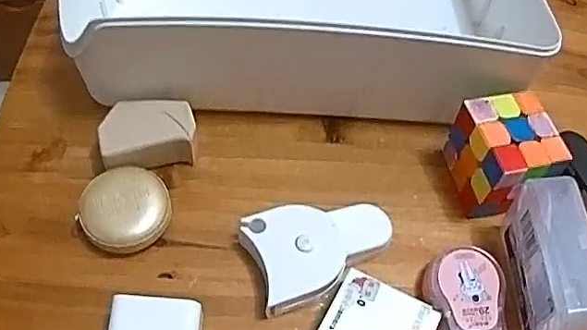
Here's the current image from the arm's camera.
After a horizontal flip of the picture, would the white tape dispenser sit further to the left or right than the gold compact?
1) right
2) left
2
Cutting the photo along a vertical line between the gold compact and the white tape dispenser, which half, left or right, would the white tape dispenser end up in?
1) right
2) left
1
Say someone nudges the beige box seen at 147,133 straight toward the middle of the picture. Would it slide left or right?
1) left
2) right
2
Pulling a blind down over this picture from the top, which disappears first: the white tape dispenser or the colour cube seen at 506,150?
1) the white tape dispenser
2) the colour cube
2
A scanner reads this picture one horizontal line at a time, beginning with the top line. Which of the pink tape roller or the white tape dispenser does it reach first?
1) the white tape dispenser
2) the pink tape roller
1
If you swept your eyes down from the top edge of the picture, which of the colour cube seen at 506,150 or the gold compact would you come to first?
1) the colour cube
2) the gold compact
1
